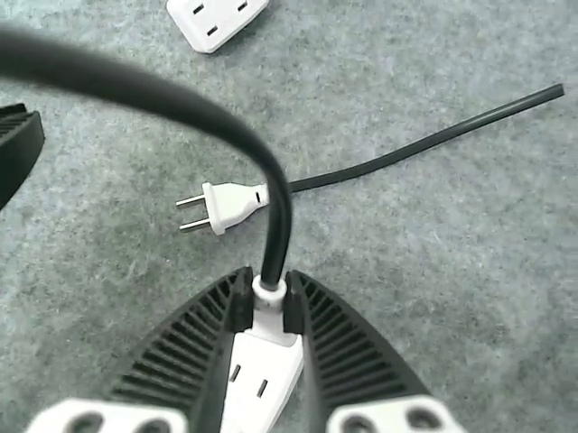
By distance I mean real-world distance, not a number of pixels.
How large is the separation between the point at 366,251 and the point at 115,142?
16.2 cm

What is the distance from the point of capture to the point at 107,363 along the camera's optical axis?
0.639ft

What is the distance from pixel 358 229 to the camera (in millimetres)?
207

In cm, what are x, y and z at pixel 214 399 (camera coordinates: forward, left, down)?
(8.8, 1.5, 4.0)

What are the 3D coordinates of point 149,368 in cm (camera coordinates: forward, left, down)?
(8.7, 2.9, 3.3)

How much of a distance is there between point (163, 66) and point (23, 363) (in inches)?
7.45

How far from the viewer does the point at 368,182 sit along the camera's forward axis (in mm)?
217

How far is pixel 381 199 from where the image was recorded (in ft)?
0.694

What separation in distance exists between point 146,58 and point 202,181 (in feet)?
0.352

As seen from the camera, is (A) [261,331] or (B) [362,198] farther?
(B) [362,198]

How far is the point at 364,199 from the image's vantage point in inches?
8.39

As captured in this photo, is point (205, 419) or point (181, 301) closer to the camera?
point (205, 419)

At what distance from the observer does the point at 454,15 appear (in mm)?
253

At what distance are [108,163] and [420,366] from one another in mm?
199

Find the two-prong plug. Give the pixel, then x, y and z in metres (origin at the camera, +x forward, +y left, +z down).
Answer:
[221, 206], at (0.206, 0.032, -0.003)

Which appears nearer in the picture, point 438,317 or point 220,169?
point 438,317

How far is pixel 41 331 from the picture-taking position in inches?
8.07

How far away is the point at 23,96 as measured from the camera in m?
0.271
